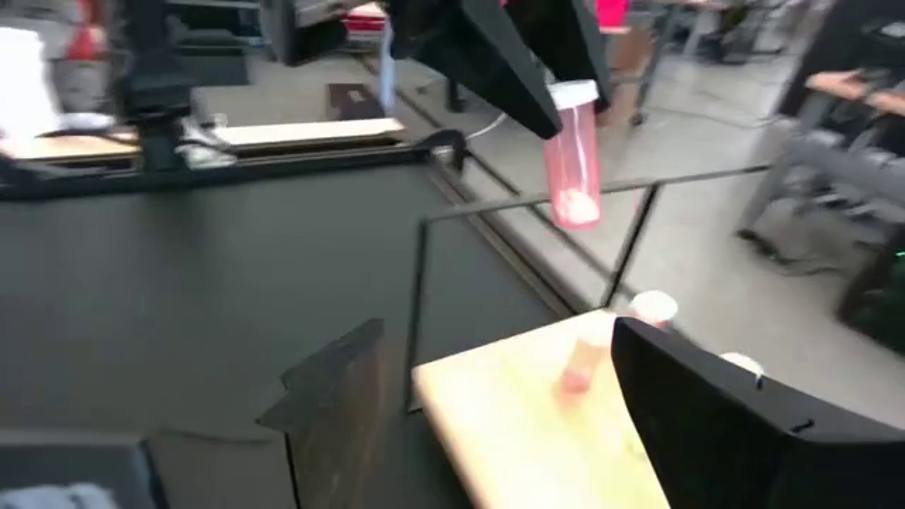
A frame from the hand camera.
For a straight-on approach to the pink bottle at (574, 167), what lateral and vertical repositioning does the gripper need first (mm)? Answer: 41 mm to the right, then 23 mm up
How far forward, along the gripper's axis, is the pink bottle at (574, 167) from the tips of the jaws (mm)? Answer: 100 mm
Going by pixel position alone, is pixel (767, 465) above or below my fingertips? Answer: below
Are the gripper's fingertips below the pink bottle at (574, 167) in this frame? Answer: yes
